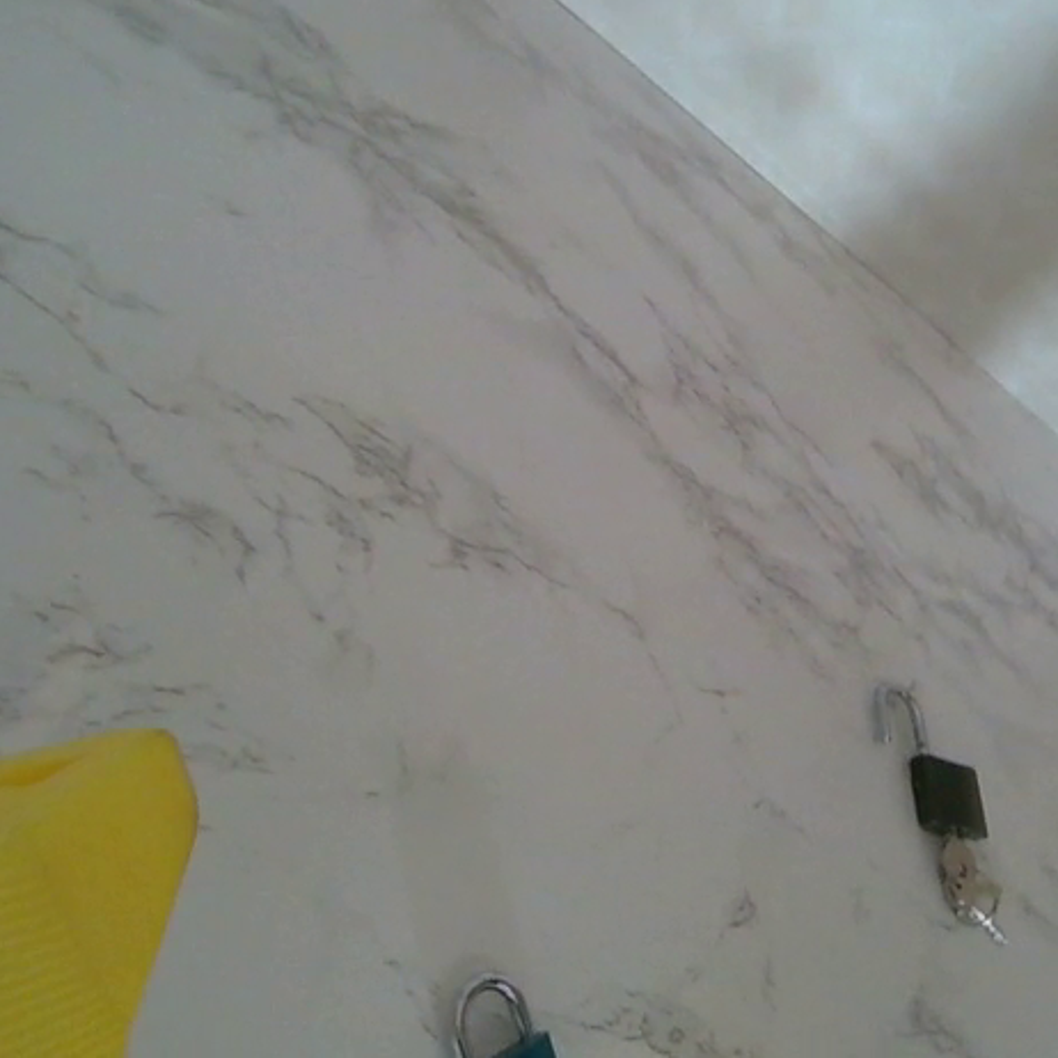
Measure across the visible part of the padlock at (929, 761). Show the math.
True size ≈ 6.6 cm
Endpoints: (891, 685), (968, 839)
Size in the image = sqrt((968 - 891)^2 + (839 - 685)^2) = 172 px
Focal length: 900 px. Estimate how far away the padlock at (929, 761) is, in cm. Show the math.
Distance from the camera = focal length * true size / size in the image = 900 * 6.6 / 172 = 34.5 cm
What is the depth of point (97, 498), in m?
0.209
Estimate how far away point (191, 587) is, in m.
0.213
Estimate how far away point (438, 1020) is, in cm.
20.4
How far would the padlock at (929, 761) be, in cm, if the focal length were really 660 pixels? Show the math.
Distance from the camera = focal length * true size / size in the image = 660 * 6.6 / 172 = 25.3 cm
